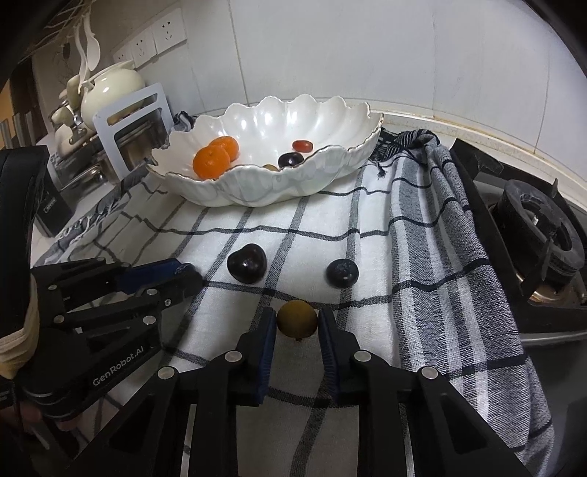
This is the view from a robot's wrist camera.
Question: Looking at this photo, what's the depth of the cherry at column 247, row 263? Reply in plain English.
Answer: The cherry at column 247, row 263 is at a depth of 15.3 centimeters.

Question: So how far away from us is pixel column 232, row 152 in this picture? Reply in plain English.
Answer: Relative to the camera, pixel column 232, row 152 sits at a depth of 27.8 centimeters.

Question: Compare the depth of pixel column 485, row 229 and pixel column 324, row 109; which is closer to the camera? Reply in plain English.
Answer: Looking at pixel column 485, row 229 and pixel column 324, row 109, what sits nearer the lens is pixel column 485, row 229.

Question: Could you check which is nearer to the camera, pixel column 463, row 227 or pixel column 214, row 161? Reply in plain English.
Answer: Of pixel column 463, row 227 and pixel column 214, row 161, the camera is closer to pixel column 463, row 227.

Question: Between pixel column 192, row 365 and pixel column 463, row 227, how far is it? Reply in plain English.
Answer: From pixel column 463, row 227 to pixel column 192, row 365 it is 20.5 centimeters.

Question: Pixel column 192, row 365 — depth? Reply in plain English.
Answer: From the lens, pixel column 192, row 365 is about 12.4 centimeters away.

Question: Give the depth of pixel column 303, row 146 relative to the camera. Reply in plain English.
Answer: The camera's distance to pixel column 303, row 146 comes out to 27.7 centimeters.

